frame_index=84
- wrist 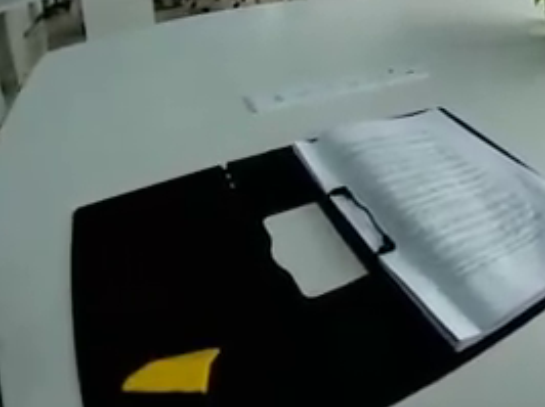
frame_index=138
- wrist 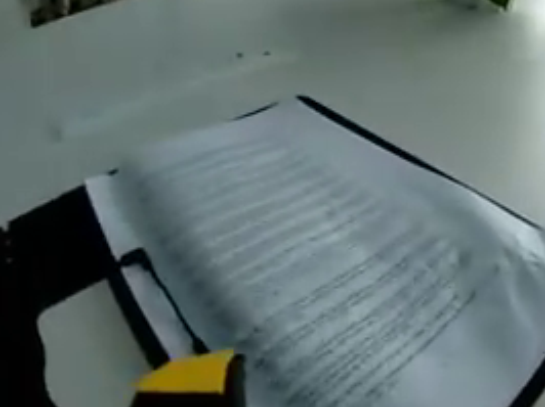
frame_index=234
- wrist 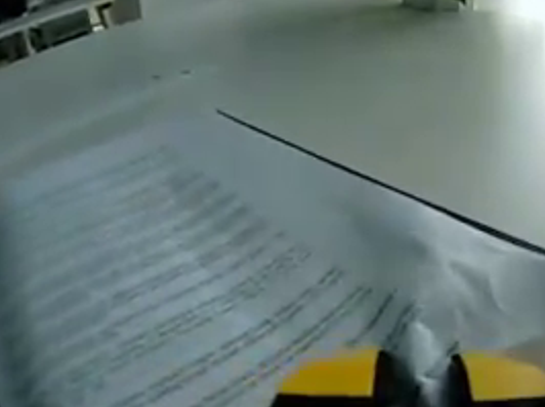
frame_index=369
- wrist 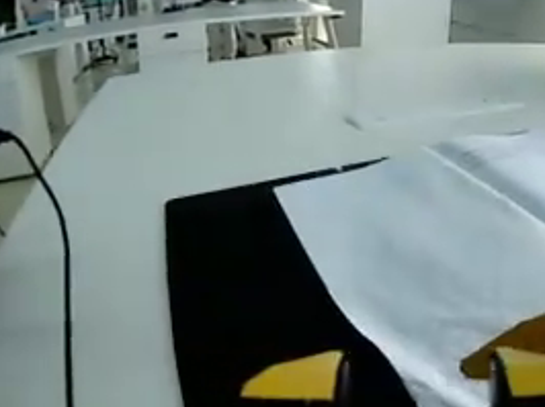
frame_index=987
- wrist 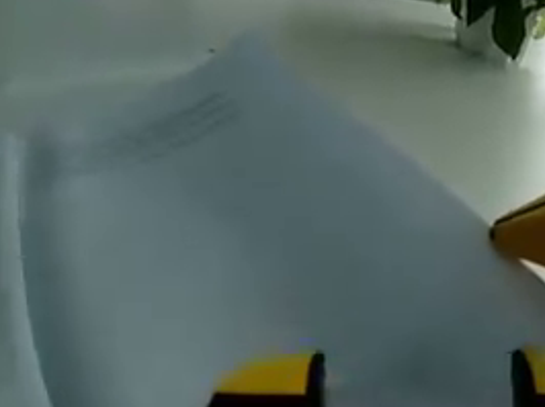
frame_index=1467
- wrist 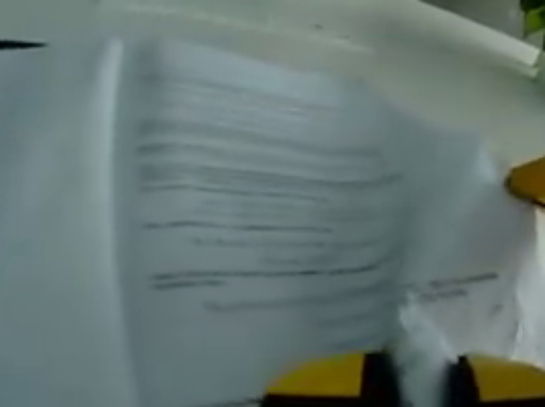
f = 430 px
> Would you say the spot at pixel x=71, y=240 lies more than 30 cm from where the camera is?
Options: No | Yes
No
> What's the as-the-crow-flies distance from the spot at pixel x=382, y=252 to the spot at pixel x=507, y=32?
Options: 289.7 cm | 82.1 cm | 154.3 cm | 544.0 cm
289.7 cm
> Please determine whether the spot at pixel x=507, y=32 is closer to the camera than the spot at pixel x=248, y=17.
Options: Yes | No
No
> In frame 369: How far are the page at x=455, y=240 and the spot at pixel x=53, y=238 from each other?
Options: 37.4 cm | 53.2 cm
37.4 cm
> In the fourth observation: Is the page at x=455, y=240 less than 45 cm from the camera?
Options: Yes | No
Yes
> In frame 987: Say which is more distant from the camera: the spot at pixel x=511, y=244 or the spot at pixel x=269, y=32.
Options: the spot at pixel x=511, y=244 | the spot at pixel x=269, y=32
the spot at pixel x=269, y=32
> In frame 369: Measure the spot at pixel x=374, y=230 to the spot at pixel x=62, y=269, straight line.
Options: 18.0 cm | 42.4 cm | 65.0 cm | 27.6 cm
27.6 cm
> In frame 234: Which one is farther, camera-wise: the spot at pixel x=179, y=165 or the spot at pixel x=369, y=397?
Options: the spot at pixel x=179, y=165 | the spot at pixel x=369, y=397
the spot at pixel x=179, y=165
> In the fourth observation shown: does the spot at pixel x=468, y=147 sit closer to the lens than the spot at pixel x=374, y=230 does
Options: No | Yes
No
